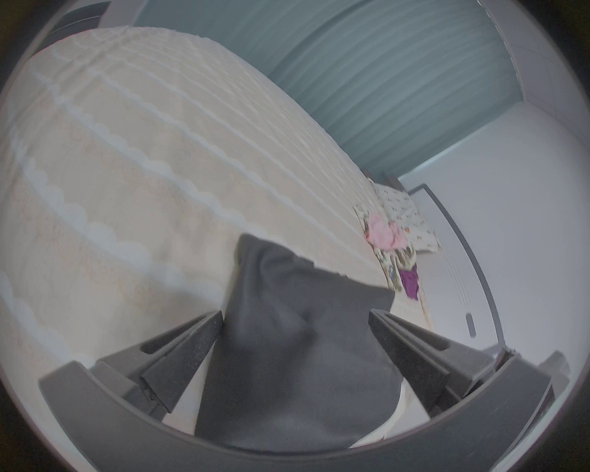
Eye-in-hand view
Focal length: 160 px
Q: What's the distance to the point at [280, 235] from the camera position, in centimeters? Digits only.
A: 19.1
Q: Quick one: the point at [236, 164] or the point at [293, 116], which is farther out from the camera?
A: point at [293, 116]
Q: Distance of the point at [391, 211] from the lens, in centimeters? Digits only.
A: 102.4
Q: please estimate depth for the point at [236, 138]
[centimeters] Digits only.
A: 21.2
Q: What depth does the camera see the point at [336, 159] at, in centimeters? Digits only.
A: 68.6
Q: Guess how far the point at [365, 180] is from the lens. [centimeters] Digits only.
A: 110.7
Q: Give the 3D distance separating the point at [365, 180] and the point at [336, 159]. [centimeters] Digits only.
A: 54.7
